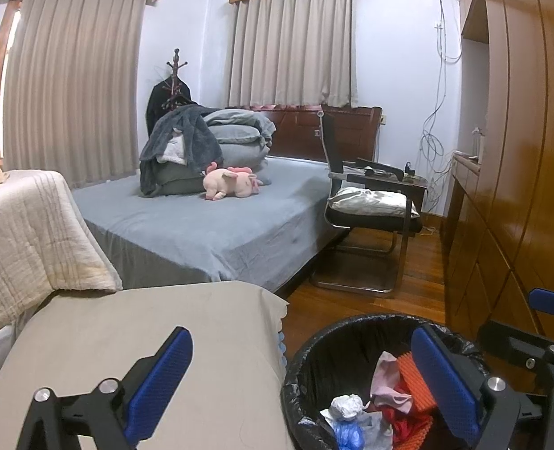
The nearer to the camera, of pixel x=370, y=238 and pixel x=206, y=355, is pixel x=206, y=355.
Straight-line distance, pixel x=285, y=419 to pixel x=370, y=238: 186.1 centimetres.
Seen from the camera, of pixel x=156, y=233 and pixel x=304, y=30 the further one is pixel x=304, y=30.
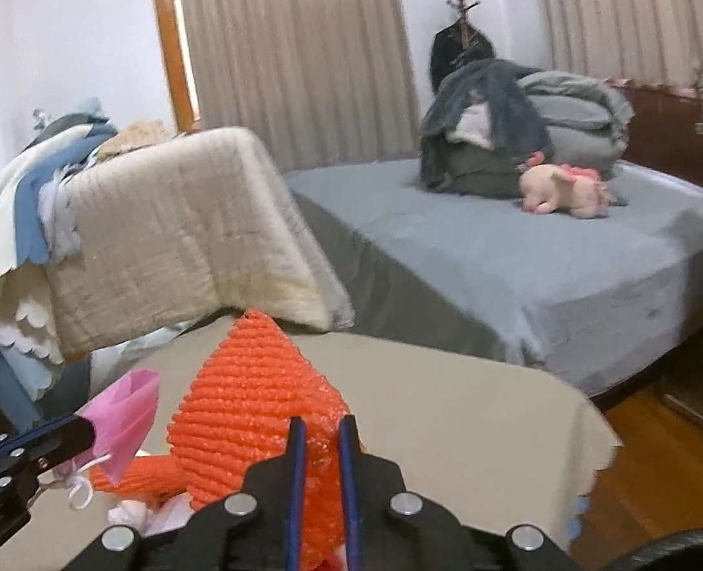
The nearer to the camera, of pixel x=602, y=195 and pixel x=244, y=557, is pixel x=244, y=557.
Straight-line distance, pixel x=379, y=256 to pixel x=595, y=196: 69.8 centimetres.
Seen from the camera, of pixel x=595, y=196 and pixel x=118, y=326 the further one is pixel x=595, y=196.
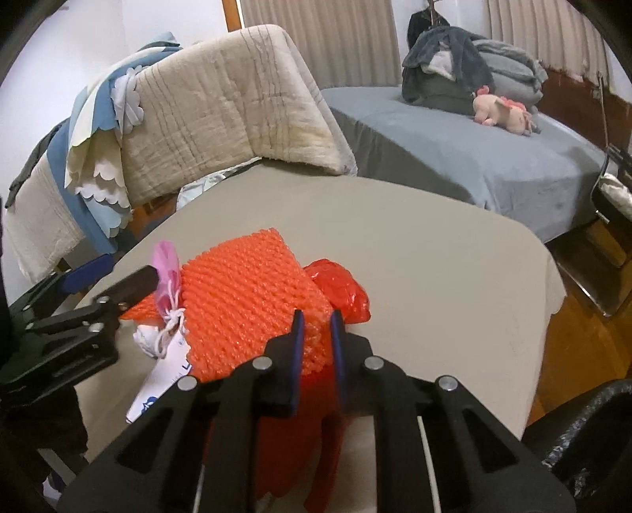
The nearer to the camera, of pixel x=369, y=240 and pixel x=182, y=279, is pixel x=182, y=279.
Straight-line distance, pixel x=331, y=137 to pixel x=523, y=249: 32.4 centimetres.
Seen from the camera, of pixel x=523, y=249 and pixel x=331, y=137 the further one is pixel x=331, y=137.
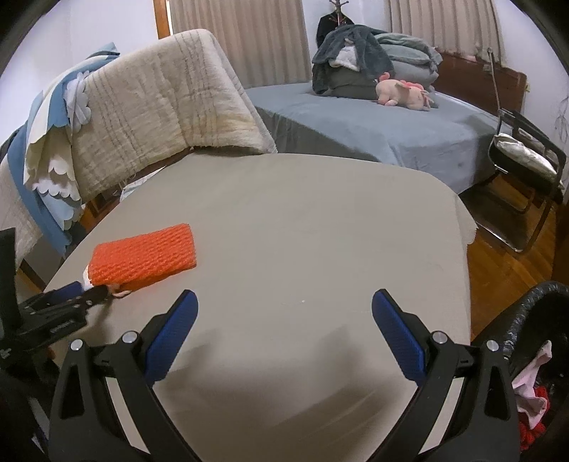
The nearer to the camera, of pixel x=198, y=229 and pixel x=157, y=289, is pixel x=157, y=289.
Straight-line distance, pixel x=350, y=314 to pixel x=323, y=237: 8.7 centimetres.
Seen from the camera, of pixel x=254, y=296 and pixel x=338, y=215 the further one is pixel x=338, y=215.
